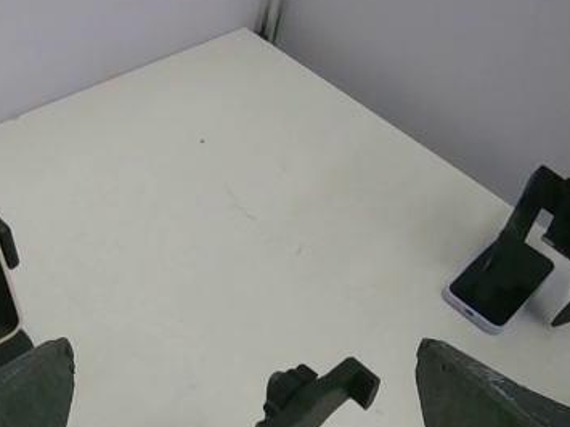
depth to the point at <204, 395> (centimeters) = 54
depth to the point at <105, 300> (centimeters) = 59
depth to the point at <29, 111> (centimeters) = 76
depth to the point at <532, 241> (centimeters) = 76
